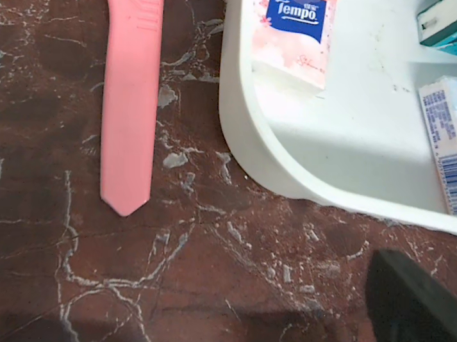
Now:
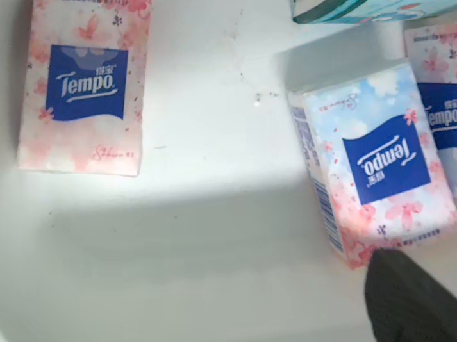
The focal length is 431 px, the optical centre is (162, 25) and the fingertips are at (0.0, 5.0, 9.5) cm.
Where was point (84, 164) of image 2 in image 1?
[290, 64]
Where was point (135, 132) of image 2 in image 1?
[326, 58]
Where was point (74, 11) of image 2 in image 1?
out of view
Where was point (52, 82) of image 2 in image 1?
[272, 1]
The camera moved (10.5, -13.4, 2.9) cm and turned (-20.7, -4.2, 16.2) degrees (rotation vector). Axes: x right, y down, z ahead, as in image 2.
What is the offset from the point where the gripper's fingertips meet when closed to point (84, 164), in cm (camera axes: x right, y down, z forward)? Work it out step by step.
Match in image 1: (290, 64)
Lens distortion: small
Without the rotation = (290, 64) rotated by (20.7, 4.2, -16.2) degrees = (316, -140)
Disparity in y = -140 - 164 = -304 px
Pixels from centre = -140 - 25 = -165 px
Depth = (focal length * move down - pixels from centre * move ahead) / disparity = (431 * (-13.4) - (-165) * 2.9) / (-304) = (-5775.4 - (-478.5)) / (-304) = -5296.9 / (-304) = 17.4 cm
Right of the camera: about -3.1 cm
Down from the camera: about 5.3 cm
Offset = (right, down, depth) - fingertips = (-3.1, 5.3, 17.4) - (0.0, 5.0, 9.5) = (-3.1, 0.3, 7.9) cm
Between the fingers? no
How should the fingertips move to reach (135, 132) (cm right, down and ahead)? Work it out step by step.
Match in image 1: (326, 58)
Lens distortion: small
Without the rotation = (326, 58) rotated by (20.7, 4.2, -16.2) degrees = (354, -158)
Disparity in y = -158 - 132 = -290 px
Pixels from centre = -158 - 25 = -183 px
Depth = (focal length * move down - pixels from centre * move ahead) / disparity = (431 * (-13.4) - (-183) * 2.9) / (-290) = (-5775.4 - (-530.7)) / (-290) = -5244.7 / (-290) = 18.1 cm
Right of the camera: about -1.1 cm
Down from the camera: about 4.2 cm
Offset = (right, down, depth) - fingertips = (-1.1, 4.2, 18.1) - (0.0, 5.0, 9.5) = (-1.1, -0.8, 8.6) cm
Between the fingers? no
